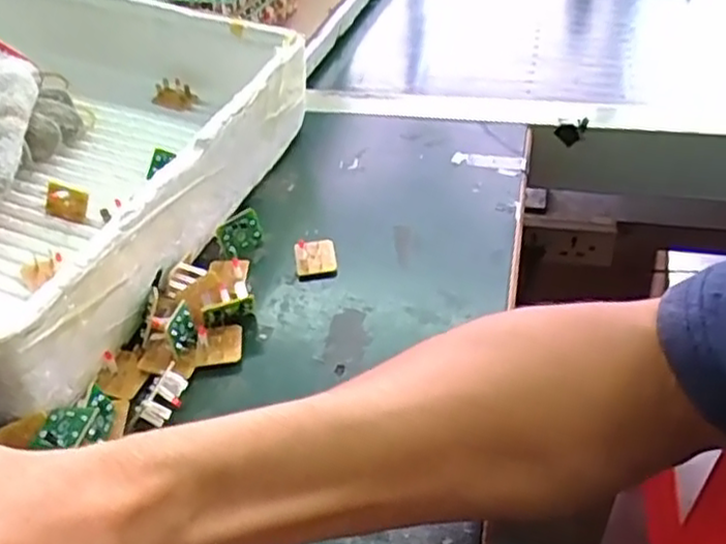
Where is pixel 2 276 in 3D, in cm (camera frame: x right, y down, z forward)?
(-21.0, 0.3, 41.6)

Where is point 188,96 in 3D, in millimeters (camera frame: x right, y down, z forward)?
(-136, -137, 558)

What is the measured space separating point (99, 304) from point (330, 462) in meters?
0.195

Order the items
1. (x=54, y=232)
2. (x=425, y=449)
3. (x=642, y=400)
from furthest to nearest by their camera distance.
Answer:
(x=54, y=232), (x=642, y=400), (x=425, y=449)

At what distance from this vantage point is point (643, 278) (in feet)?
2.896

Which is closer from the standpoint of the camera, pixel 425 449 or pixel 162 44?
pixel 425 449

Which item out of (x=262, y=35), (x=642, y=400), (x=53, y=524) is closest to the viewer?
(x=53, y=524)

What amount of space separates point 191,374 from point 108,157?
20.1 centimetres

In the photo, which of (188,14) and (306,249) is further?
(188,14)

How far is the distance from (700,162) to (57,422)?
47.9 centimetres

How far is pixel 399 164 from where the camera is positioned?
1.746ft

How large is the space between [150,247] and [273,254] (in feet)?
0.300

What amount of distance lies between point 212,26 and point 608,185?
13.01 inches

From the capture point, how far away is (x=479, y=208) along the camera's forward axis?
484 mm

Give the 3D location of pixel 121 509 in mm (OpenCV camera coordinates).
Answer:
(-57, 56, 168)

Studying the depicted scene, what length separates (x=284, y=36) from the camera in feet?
1.692

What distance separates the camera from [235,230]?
0.453 metres

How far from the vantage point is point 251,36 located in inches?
20.66

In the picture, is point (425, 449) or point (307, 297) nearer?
point (425, 449)

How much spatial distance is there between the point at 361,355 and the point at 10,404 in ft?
0.574

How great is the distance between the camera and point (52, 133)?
1.604 ft

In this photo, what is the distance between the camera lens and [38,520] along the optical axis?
5.90 inches

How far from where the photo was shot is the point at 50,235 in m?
0.443
